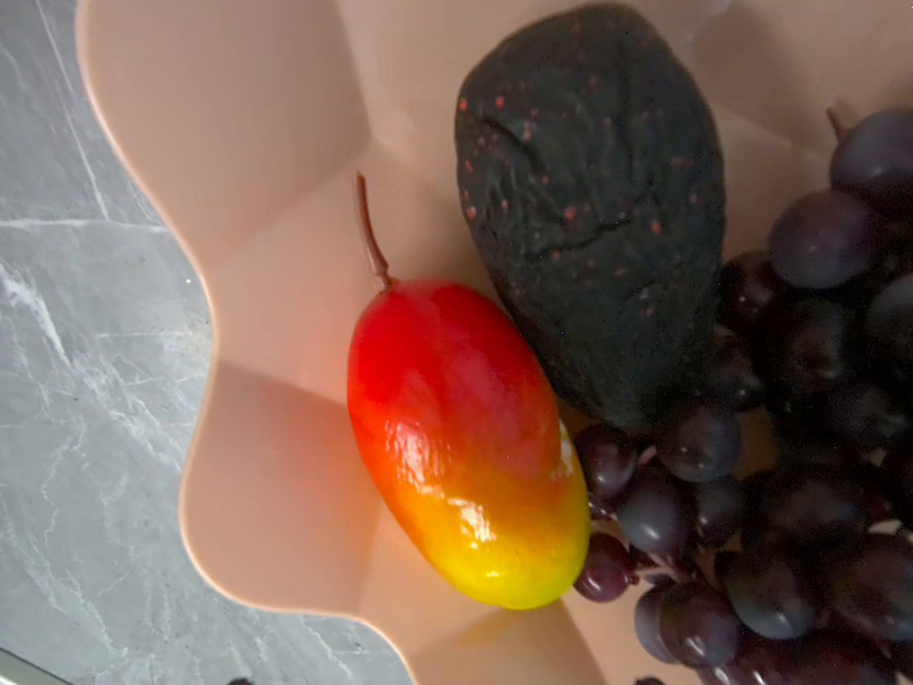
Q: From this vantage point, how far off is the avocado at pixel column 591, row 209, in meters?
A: around 0.098 meters
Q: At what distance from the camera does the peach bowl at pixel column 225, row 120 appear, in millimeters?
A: around 101 millimeters
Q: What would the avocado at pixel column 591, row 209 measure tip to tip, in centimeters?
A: around 7.6 centimeters
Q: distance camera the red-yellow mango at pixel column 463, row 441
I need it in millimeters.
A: around 106 millimeters
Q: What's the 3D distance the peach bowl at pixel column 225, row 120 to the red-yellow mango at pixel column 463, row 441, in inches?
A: around 2.9 inches
